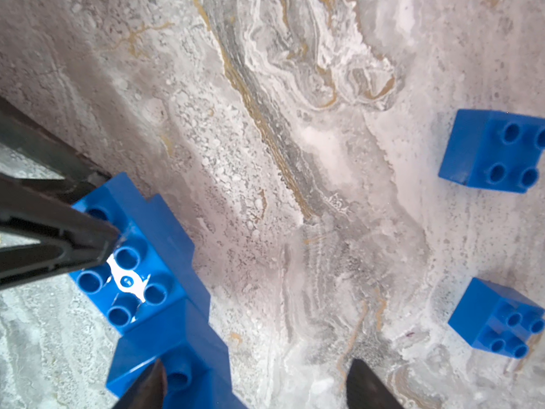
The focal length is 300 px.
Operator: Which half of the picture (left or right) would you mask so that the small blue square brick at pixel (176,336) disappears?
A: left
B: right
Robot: A: left
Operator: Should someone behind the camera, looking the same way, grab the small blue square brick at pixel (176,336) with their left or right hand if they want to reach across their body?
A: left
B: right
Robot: B: right
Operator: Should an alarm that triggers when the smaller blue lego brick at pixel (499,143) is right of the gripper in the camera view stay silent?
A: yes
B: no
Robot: B: no
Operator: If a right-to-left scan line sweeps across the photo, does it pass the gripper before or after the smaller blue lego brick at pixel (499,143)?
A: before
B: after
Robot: B: after
